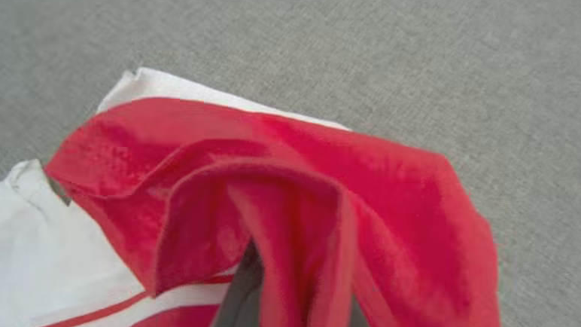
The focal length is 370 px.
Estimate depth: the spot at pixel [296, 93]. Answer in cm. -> 18.4
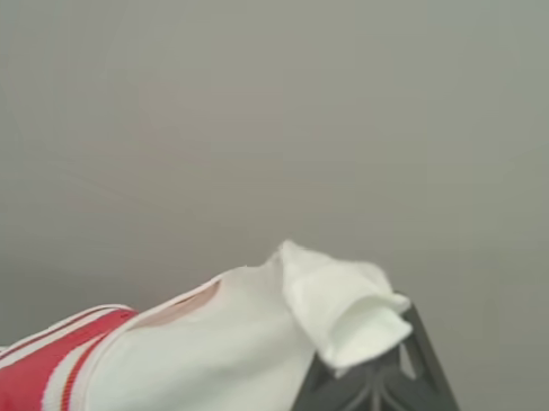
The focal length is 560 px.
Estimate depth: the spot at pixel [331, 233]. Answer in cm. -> 31.2
